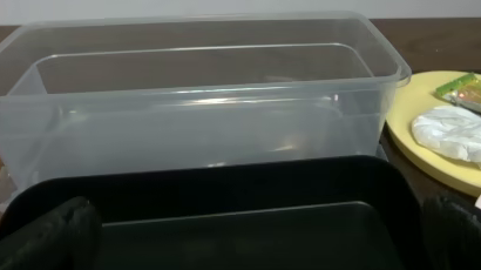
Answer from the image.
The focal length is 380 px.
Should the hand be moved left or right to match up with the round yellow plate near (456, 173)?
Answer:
Right.
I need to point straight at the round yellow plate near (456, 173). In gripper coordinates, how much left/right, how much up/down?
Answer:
Right by 17.2 cm, then down by 14.2 cm.
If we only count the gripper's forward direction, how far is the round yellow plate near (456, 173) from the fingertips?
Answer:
18.7 cm.
